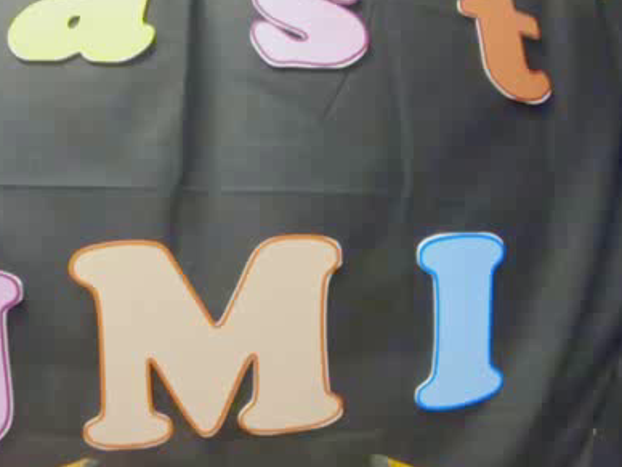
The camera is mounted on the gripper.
Estimate the distance from the camera to the surface at (494, 40). Use mm.
Answer: 950
i need the depth for the surface at (371, 113)
Use mm.
Answer: 820
which one closer to camera, the surface at (76, 100) or the surface at (513, 416)?
Answer: surface at (76, 100)
Depth to the surface at (467, 243), please. Use mm.
Answer: 833
How far away does the surface at (484, 369) sit from the point where this was shot (mm)?
Answer: 808
How far off is the surface at (8, 228) from whoever took this picture (mm)?
Answer: 624
